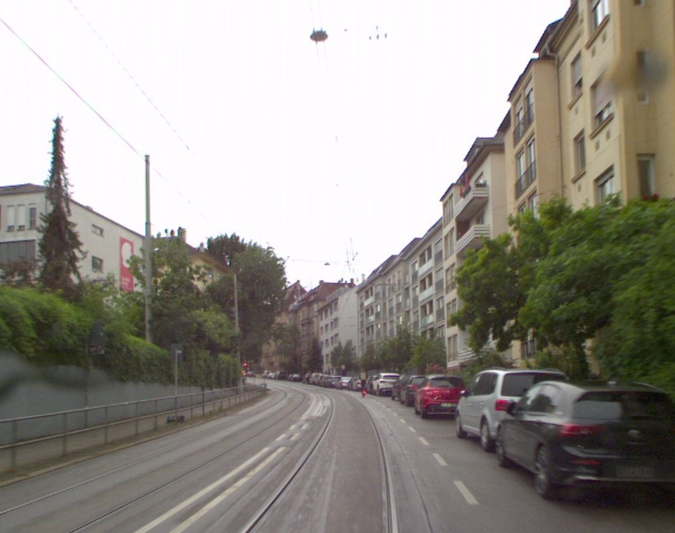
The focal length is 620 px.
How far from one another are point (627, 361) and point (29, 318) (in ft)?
48.6

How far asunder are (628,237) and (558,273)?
190 cm

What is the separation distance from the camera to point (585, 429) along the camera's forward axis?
6956mm

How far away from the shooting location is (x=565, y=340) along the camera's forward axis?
2394 centimetres

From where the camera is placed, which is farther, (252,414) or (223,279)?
(223,279)

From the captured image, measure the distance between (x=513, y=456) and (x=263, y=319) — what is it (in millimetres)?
71958

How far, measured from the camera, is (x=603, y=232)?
16303 mm

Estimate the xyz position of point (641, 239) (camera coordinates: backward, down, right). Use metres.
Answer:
(-14.80, -0.56, 7.04)

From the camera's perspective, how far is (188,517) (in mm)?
6458

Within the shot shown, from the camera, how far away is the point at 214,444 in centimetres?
1405

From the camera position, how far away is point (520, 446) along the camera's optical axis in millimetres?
8598

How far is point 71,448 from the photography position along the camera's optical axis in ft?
43.1

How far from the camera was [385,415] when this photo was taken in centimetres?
2177

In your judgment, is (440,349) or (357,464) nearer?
(357,464)

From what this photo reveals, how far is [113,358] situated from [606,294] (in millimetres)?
15214

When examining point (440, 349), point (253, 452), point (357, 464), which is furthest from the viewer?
point (440, 349)

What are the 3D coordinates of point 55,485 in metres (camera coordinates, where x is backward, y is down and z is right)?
(-8.90, 3.22, -4.21)

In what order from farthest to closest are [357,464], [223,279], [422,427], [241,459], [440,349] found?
[223,279] → [440,349] → [422,427] → [241,459] → [357,464]

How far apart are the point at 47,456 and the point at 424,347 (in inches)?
1907

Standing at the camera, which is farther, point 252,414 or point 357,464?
point 252,414

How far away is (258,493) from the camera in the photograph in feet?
25.4

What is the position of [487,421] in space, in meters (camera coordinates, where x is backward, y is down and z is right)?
(-11.68, 2.94, 2.88)

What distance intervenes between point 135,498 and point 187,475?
5.93 feet
